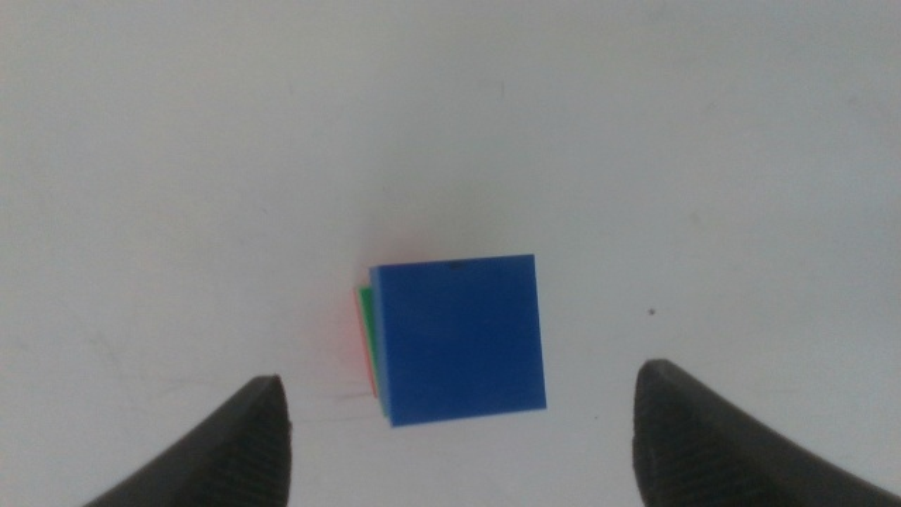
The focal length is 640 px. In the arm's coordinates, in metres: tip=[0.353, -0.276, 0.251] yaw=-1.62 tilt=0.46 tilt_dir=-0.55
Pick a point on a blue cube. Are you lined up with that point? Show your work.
Blue cube: at (458, 335)
Going straight down, the gripper lands at: (405, 366)
Offset right in the image ≈ 0.018 m
Offset up in the image ≈ 0.009 m
Image right, in the arm's axes = (cos(yaw), sin(yaw)) = (cos(-1.62), sin(-1.62)) = (-0.049, -0.999)
Image up, in the arm's axes = (-sin(yaw), cos(yaw)) = (0.999, -0.049)
Move = offset right × image right + offset up × image up = 0.018 × (-0.049, -0.999) + 0.009 × (0.999, -0.049) = (0.008, -0.018) m
Target = tip + move = (0.353, -0.276) + (0.008, -0.018) = (0.361, -0.294) m
Distance to move = √(0.008² + (-0.018)²) = 0.01970 m
Lined up (within 0.02 m)? 0.01970 < 0.02, so yes
